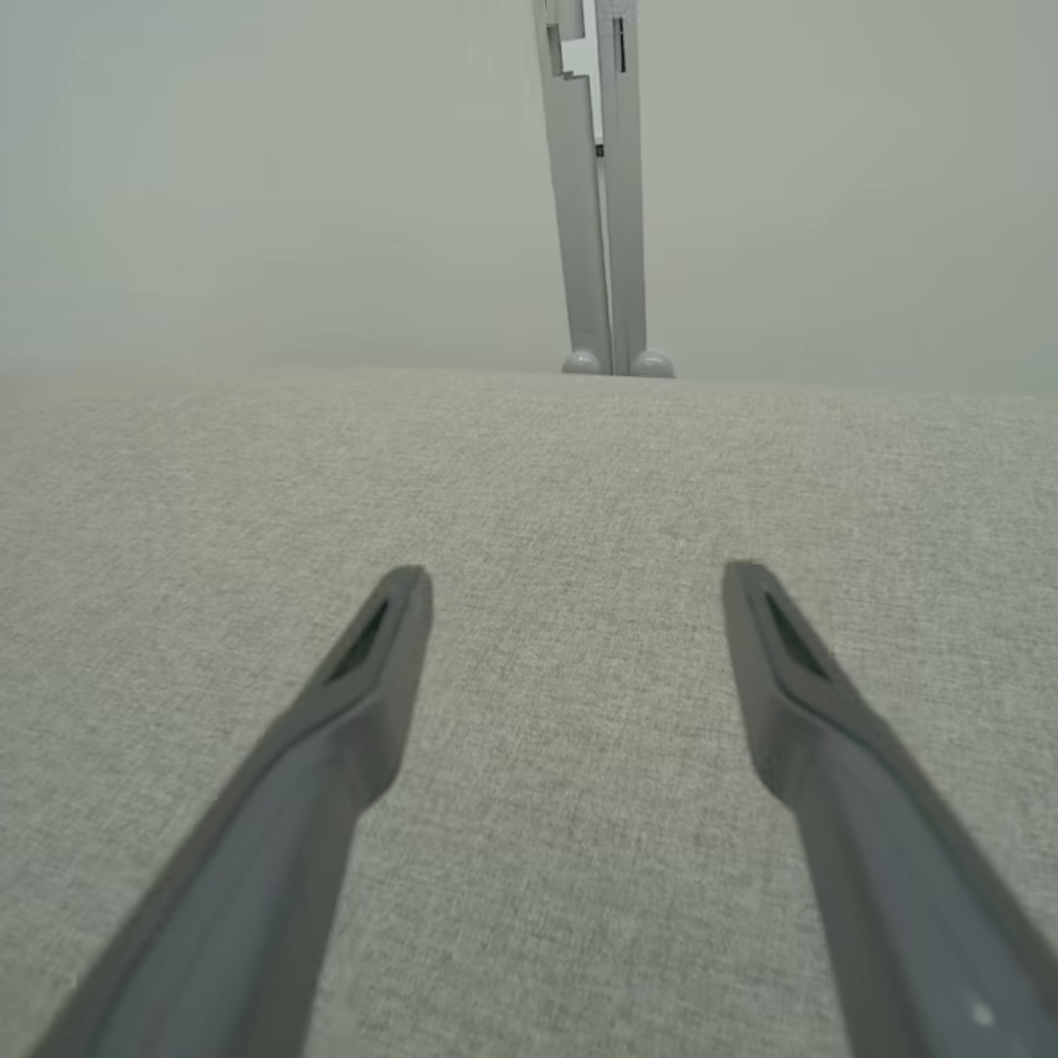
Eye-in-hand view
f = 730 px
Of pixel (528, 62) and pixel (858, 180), pixel (858, 180) is lower.
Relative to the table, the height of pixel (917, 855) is 3 inches.
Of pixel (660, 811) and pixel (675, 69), pixel (675, 69) is higher.
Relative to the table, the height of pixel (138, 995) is 4 inches.
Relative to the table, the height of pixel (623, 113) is 3 inches.
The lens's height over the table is 6 inches.
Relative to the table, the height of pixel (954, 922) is 3 inches.
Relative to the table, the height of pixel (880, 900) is 3 inches.
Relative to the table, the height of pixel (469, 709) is 0 inches.
